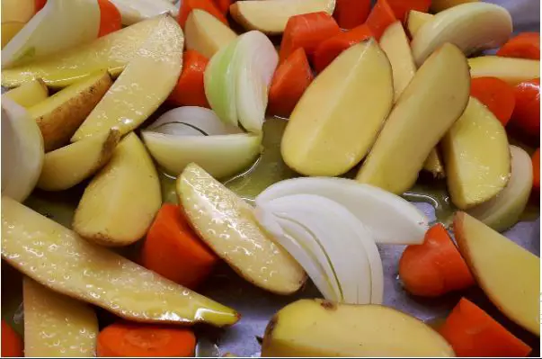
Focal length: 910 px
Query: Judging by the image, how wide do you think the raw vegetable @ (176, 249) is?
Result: 3.3 centimeters
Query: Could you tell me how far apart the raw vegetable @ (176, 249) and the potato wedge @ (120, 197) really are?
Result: 3.4 centimeters
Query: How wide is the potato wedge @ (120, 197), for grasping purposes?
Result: 3.1 centimeters
